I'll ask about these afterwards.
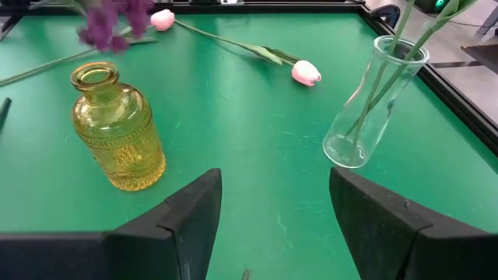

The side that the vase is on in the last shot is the left.
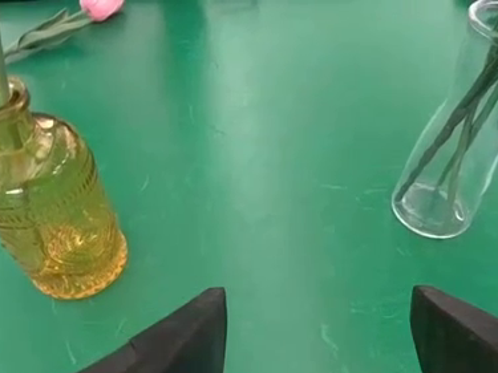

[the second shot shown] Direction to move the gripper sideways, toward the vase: right.
